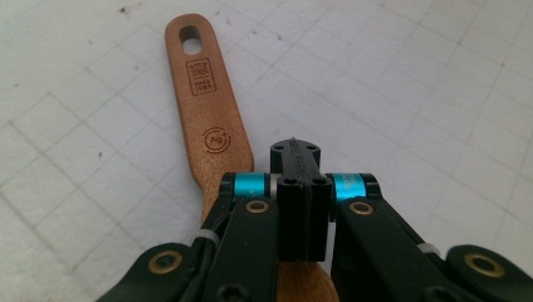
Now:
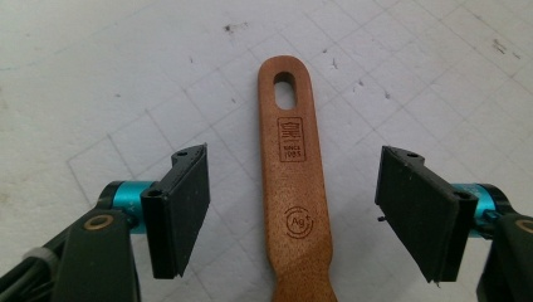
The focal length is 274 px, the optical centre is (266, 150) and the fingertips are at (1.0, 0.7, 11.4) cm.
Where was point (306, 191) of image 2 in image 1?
[220, 113]
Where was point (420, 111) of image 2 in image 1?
[310, 44]
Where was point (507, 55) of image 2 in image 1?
out of view
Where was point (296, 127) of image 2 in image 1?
[204, 66]
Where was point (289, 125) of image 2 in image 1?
[198, 65]
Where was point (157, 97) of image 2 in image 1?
[59, 79]
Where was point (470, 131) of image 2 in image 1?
[356, 52]
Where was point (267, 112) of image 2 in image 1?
[175, 59]
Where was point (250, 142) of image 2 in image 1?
[158, 99]
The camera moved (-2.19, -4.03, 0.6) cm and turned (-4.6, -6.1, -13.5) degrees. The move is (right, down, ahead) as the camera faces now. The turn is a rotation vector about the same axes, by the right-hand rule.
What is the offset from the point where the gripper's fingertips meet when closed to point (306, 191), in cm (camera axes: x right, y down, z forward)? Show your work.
In image 1: (220, 113)
Lens distortion: small
Corrected for the turn = (220, 113) rotated by (4.6, 6.1, 13.5) degrees = (261, 85)
Parallax in y = 85 − 191 = -106 px
Pixels from centre = 85 − 150 = -65 px
Depth = (focal length × move down − pixels from centre × move ahead) / parallax = (274 × (-4.03) − (-65) × 0.6) / (-106) = (-1104.22 − (-39)) / (-106) = -1065.22 / (-106) = 10.0 cm
Right of the camera = (x − centre x) × depth / focal length = (306 − 266) × 10.0 / 274 = 1.5 cm
Down from the camera = (y − centre y) × depth / focal length = (191 − 150) × 10.0 / 274 = 1.5 cm
From the fingertips = (right, down, depth) − fingertips = (1.5, 1.5, 10.0) − (1.0, 0.7, 11.4) = (0.5, 0.8, -1.4) cm
Would the fingertips close on that exact spot? yes
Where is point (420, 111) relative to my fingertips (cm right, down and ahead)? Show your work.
In image 1: (310, 44)
Lens distortion: small
Corrected for the turn = (310, 44) rotated by (4.6, 6.1, 13.5) degrees = (370, 32)
Parallax in y = 32 − 111 = -79 px
Pixels from centre = 32 − 150 = -118 px
Depth = (focal length × move down − pixels from centre × move ahead) / parallax = (274 × (-4.03) − (-118) × 0.6) / (-79) = (-1104.22 − (-70.8)) / (-79) = -1033.42 / (-79) = 13.1 cm
Right of the camera = (x − centre x) × depth / focal length = (420 − 266) × 13.1 / 274 = 7.4 cm
Down from the camera = (y − centre y) × depth / focal length = (111 − 150) × 13.1 / 274 = -1.9 cm
From the fingertips = (right, down, depth) − fingertips = (7.4, -1.9, 13.1) − (1.0, 0.7, 11.4) = (6.4, -2.6, 1.7) cm
Would the fingertips close on that exact spot? no
